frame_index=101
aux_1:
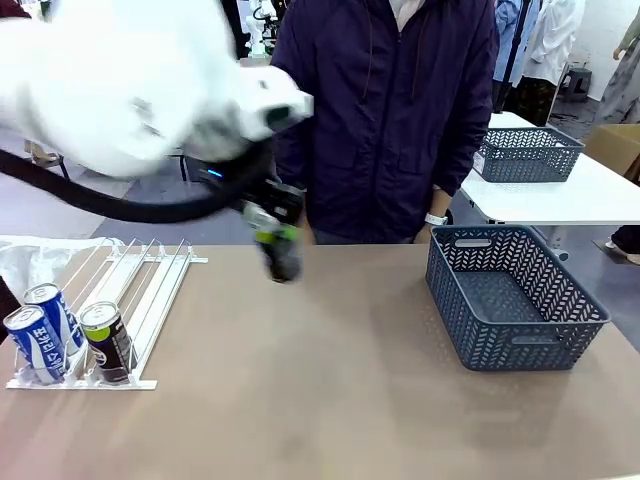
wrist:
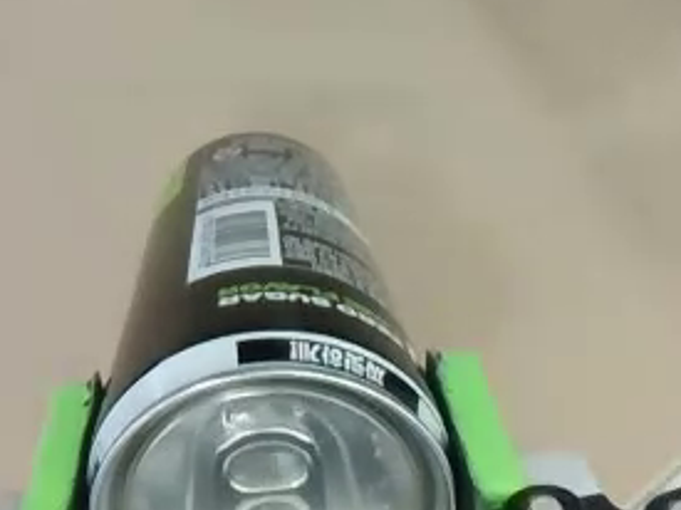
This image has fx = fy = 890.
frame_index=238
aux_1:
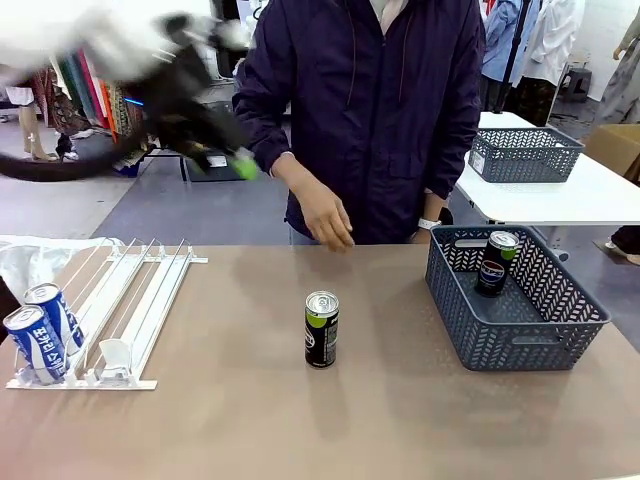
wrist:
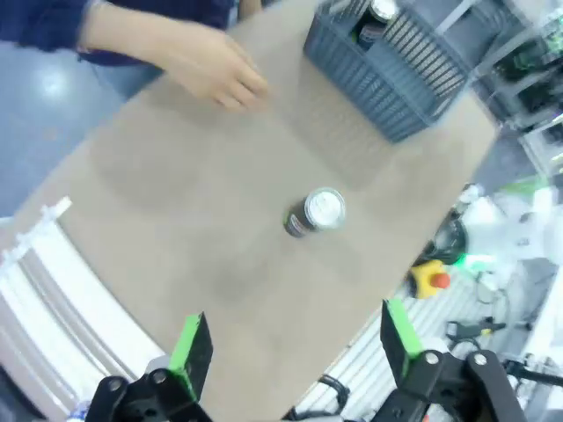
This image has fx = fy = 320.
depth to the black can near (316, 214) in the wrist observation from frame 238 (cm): 42.6
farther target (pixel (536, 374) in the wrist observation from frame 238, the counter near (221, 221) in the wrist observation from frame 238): pixel (536, 374) in the wrist observation from frame 238
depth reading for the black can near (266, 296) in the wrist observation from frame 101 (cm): 13.4
